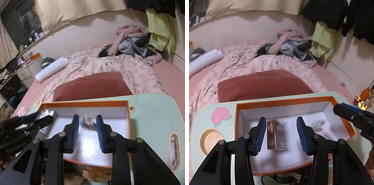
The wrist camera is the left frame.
From the camera's viewpoint, the farther of the orange box at (84, 103) and the surface at (44, 123) is the orange box at (84, 103).
The actual distance between the orange box at (84, 103) and the surface at (156, 90) is close to 31.7cm.
The surface at (39, 88) sits deeper in the scene than the surface at (51, 83), by 12.4cm.
